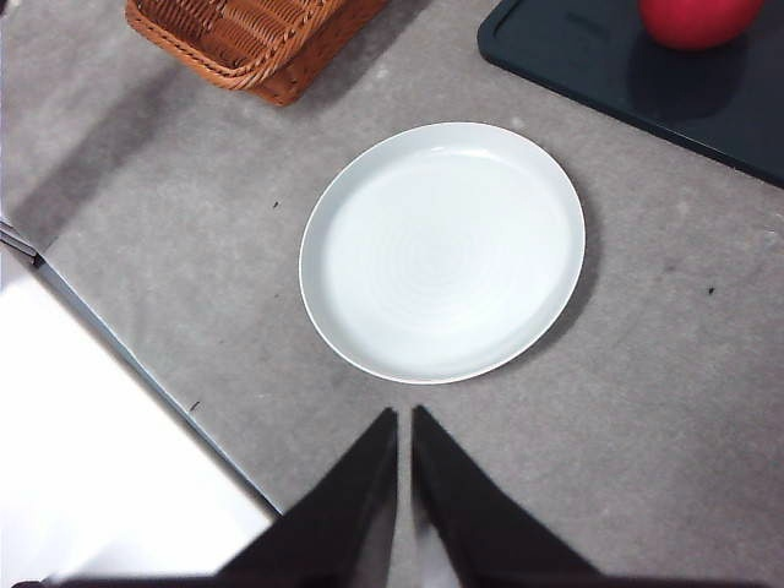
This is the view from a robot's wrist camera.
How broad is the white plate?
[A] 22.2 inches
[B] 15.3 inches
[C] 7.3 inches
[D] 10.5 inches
C
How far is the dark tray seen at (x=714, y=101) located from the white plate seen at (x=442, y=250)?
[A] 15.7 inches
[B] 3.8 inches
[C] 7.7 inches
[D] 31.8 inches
C
